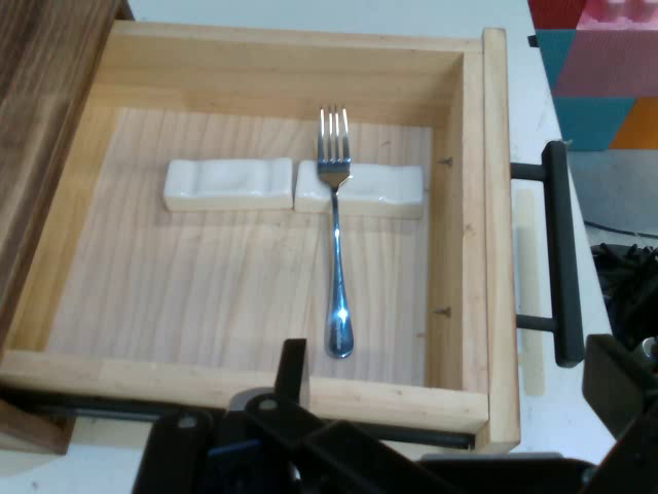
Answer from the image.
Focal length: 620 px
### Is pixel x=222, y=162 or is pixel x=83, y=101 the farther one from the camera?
pixel x=222, y=162

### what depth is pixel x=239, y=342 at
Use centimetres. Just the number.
46.4

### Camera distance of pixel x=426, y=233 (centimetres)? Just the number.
50.4

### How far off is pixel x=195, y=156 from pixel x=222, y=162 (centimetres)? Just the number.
3.7

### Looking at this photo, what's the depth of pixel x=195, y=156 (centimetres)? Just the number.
54.3

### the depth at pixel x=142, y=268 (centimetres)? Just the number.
49.5

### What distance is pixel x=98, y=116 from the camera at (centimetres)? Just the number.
56.2

